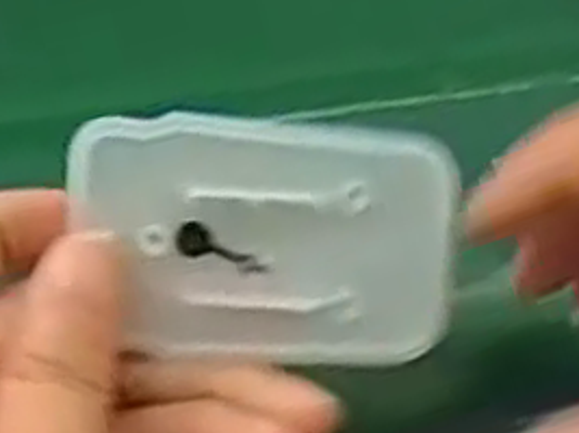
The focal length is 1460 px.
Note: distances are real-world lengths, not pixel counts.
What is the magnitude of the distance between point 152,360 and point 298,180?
0.043m

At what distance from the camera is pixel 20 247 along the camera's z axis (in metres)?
0.264

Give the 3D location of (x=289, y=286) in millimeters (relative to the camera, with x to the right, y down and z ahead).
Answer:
(0, 13, 267)

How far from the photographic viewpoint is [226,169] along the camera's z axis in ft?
0.862

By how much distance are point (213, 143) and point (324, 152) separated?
0.065 ft

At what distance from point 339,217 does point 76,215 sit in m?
0.048

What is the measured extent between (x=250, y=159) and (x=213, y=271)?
22mm

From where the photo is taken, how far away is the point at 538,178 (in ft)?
0.837

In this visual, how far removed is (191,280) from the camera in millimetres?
266

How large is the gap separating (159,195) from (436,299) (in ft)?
0.179

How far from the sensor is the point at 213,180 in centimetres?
26.3

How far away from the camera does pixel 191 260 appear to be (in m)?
0.267

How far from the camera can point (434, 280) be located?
0.268m

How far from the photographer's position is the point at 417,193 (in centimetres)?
26.4

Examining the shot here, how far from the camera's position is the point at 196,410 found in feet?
0.881

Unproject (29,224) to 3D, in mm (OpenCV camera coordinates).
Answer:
(-47, 1, 265)

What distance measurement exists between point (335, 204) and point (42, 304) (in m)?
0.055

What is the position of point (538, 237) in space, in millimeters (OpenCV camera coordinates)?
(48, 4, 280)
